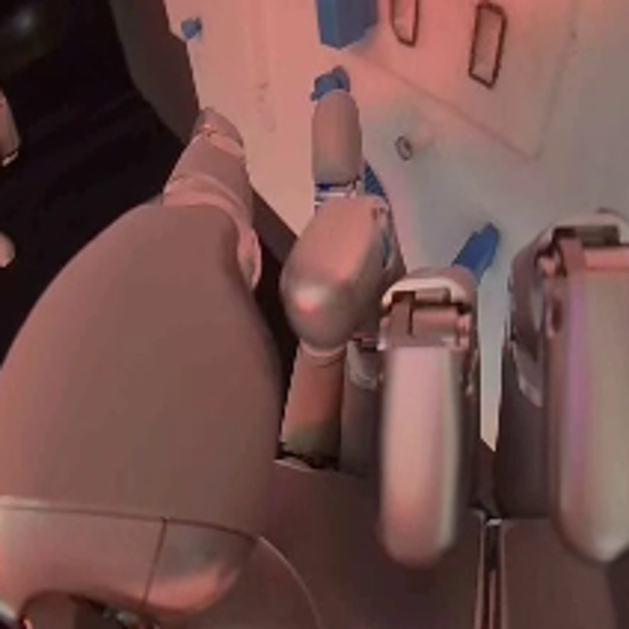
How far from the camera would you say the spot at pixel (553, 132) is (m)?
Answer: ~0.123 m
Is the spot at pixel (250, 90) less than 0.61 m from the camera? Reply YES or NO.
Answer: YES
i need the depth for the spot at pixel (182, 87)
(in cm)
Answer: ~39.3 cm
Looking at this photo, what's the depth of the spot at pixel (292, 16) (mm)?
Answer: ~201 mm
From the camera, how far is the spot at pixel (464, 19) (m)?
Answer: ~0.120 m
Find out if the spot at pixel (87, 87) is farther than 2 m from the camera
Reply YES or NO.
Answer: NO
